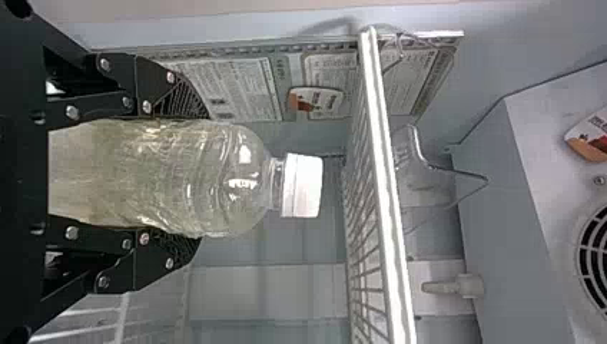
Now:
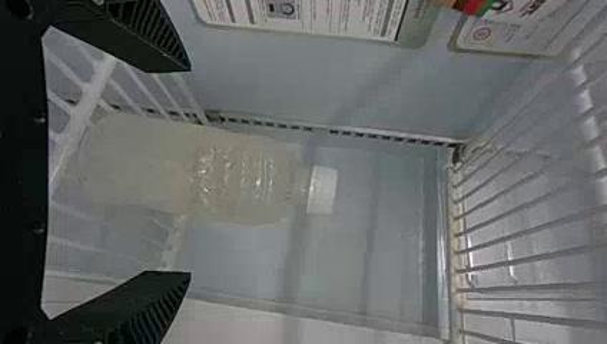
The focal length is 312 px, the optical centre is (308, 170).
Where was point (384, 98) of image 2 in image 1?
[290, 140]
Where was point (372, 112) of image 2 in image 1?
[288, 147]
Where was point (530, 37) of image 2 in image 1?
[339, 114]
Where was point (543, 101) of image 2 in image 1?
[351, 140]
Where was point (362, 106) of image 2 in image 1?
[281, 145]
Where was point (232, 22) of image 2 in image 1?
hidden
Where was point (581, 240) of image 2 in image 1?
[356, 201]
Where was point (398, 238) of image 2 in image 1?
[318, 215]
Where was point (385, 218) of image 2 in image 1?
hidden
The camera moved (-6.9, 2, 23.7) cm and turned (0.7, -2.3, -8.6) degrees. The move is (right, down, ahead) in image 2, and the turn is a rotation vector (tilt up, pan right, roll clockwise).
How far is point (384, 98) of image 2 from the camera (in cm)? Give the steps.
Same point in image 1: (290, 140)
Lens distortion: small
Without the rotation = (290, 140) rotated by (-0.7, 2.3, 8.6) degrees = (307, 142)
Disparity in x = 307 - 384 = -77 px
Pixels from centre = 307 - 308 = -1 px
Depth = (focal length · move right - pixels from centre · move ahead) / disparity = (312 · (-6.9) - (-1) · 23.7) / (-77) = (-2152.8 - (-23.7)) / (-77) = -2129.1 / (-77) = 27.7 cm
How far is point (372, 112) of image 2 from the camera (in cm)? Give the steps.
Same point in image 1: (288, 147)
Lens distortion: small
Without the rotation = (288, 147) rotated by (-0.7, 2.3, 8.6) degrees = (304, 149)
Disparity in x = 304 - 372 = -68 px
Pixels from centre = 304 - 308 = -4 px
Depth = (focal length · move right - pixels from centre · move ahead) / disparity = (312 · (-6.9) - (-4) · 23.7) / (-68) = (-2152.8 - (-94.8)) / (-68) = -2058 / (-68) = 30.3 cm
